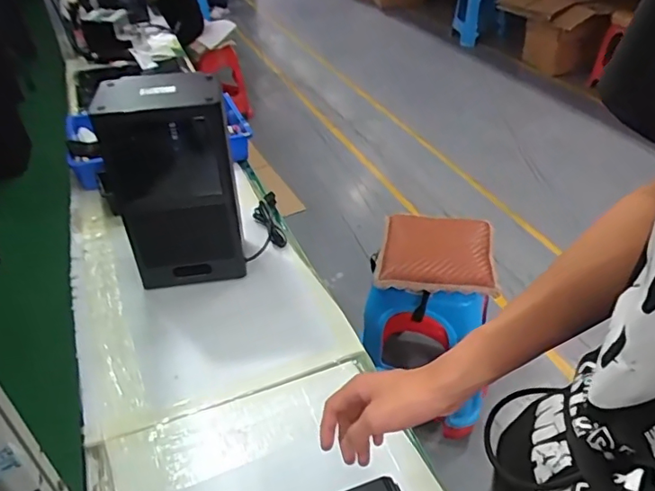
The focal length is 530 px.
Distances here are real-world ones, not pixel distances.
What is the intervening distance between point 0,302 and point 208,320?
50.1cm

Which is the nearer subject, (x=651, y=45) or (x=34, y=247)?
(x=651, y=45)

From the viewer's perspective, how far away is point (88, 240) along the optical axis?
3.644 feet

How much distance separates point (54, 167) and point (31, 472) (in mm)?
1380

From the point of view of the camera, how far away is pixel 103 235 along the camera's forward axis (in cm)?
113.2

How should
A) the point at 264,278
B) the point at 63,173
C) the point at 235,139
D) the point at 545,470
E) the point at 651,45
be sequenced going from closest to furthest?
the point at 651,45
the point at 545,470
the point at 264,278
the point at 235,139
the point at 63,173

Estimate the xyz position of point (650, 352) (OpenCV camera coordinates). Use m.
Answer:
(0.163, 0.054, 0.268)

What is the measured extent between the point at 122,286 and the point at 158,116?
14.14 inches

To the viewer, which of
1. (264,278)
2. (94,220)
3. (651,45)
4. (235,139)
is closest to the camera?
(651,45)

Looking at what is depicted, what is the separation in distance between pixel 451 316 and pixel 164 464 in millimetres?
816

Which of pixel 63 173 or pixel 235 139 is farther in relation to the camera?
pixel 63 173

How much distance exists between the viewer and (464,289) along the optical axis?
1276 millimetres

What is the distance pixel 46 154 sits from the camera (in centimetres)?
162.4

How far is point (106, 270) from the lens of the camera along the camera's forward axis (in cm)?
103.4

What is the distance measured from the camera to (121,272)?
1.03m

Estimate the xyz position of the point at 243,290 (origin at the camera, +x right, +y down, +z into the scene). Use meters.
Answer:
(-0.158, 0.085, 1.000)

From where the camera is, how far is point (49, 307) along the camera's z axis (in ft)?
3.94

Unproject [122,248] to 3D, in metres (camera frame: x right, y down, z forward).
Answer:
(-0.416, 0.006, 1.084)

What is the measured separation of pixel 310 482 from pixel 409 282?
685mm

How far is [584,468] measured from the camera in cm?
35.6

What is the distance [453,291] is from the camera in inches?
51.17

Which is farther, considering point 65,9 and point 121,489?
point 65,9

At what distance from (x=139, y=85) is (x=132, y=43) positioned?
1.37 m
